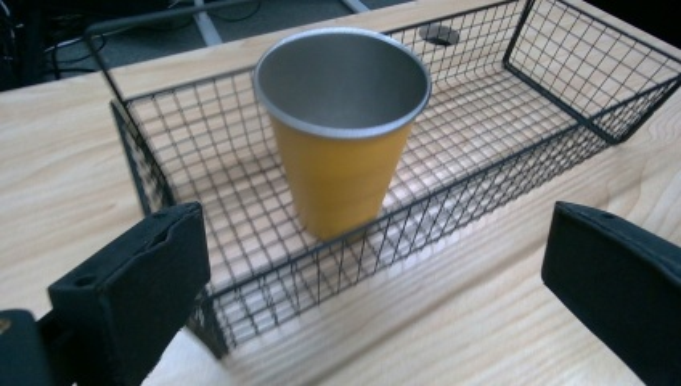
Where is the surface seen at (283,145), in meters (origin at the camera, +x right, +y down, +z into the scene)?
(-0.028, -0.023, 0.168)

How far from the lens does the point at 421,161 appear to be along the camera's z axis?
28.8 centimetres

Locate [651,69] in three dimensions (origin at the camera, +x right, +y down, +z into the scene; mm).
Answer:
(349, -138, 389)

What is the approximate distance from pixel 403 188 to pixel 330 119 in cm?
8.3

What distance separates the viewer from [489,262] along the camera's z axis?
237 millimetres

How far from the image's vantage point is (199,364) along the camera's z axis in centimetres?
19.3

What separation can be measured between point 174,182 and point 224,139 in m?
0.056

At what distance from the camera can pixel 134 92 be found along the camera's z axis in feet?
1.080

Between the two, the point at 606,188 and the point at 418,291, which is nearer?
the point at 418,291

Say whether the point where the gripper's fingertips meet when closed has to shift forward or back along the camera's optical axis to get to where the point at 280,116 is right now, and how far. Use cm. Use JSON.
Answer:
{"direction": "forward", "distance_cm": 3.4}

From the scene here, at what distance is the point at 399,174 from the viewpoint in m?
0.279

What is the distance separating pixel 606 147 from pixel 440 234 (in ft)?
0.627

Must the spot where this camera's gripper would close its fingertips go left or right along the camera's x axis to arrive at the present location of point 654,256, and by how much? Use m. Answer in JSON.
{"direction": "right", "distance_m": 0.045}

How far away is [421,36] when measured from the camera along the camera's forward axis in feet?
1.355

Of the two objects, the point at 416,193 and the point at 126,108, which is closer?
the point at 126,108

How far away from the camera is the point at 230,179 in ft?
0.886

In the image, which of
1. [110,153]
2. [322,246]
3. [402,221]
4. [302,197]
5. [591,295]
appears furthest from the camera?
[110,153]

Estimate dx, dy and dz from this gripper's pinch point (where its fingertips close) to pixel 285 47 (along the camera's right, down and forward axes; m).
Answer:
(-0.039, -0.086, 0.074)

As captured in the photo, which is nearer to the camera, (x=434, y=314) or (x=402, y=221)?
(x=434, y=314)

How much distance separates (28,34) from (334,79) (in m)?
1.693

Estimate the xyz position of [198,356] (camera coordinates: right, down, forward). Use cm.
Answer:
(-8.0, 9.2, 19.5)

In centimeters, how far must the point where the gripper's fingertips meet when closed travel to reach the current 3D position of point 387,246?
13.3

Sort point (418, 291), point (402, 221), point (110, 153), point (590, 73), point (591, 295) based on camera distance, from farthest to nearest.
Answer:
point (590, 73) > point (110, 153) > point (402, 221) > point (418, 291) > point (591, 295)

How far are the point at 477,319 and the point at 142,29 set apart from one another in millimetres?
1870

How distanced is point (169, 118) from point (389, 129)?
24.2cm

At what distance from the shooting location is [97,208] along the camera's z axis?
0.819 ft

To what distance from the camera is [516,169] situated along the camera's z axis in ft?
0.949
